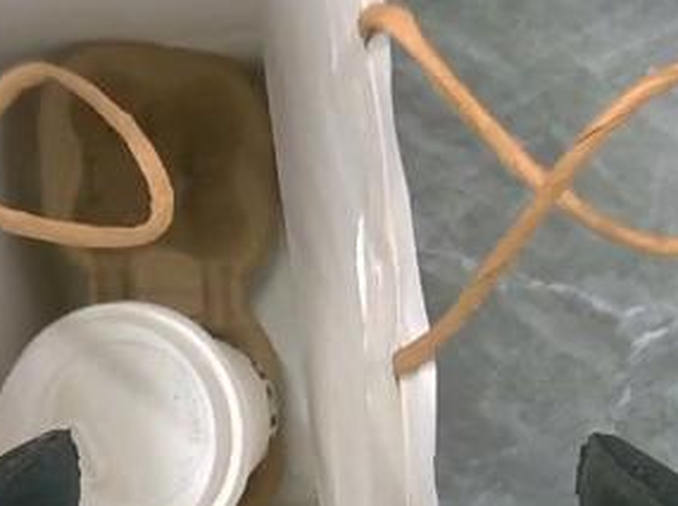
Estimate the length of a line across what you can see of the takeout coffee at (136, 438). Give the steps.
Physical size ≈ 8.7 cm
Edge pixels: (17, 359), (233, 503)
Apparent size = √((233 − 17)² + (503 − 359)²) = 260 px
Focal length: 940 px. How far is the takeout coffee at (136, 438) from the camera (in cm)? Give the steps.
Depth = focal length × physical size ÷ apparent size = 940 × 8.7 ÷ 260 = 31.5 cm
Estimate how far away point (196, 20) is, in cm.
37.9
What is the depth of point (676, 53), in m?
0.486
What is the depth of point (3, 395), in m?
0.311
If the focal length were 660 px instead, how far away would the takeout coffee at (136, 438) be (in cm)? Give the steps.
Depth = focal length × physical size ÷ apparent size = 660 × 8.7 ÷ 260 = 22.1 cm
